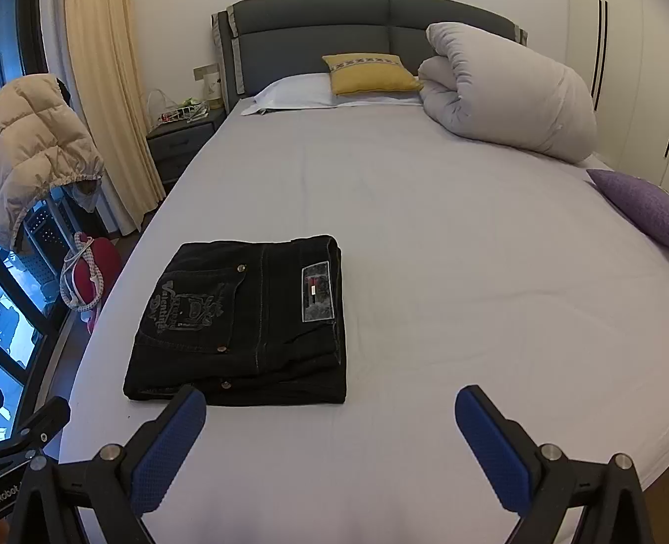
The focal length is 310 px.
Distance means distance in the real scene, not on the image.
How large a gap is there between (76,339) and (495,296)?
1700mm

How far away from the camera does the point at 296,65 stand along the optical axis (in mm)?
1541

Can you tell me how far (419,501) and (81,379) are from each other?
46.9cm

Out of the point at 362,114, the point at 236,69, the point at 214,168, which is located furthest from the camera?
the point at 236,69

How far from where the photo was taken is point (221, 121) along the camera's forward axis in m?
1.643

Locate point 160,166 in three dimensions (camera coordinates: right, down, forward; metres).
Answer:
(-1.135, -0.715, 1.709)

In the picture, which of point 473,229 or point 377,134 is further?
point 377,134

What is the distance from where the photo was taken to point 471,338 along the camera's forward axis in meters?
0.347

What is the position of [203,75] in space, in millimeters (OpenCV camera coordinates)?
(-836, -1301, 1572)

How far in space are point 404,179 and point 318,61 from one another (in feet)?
4.617

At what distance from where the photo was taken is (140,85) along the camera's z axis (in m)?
1.402

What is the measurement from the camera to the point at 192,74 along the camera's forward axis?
1542 mm

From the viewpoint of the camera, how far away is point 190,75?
1.546 meters

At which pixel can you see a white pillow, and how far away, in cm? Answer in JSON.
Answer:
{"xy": [293, 93], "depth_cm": 131.4}

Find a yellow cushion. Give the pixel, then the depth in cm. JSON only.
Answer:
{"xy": [368, 73], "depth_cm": 126.0}

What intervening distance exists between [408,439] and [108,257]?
56.53 inches

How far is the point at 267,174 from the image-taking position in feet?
2.403

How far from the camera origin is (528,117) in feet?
2.519

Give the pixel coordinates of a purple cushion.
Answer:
(646,208)

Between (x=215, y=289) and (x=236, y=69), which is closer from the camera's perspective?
(x=215, y=289)

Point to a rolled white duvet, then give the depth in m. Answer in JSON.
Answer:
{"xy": [507, 99], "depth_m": 0.750}
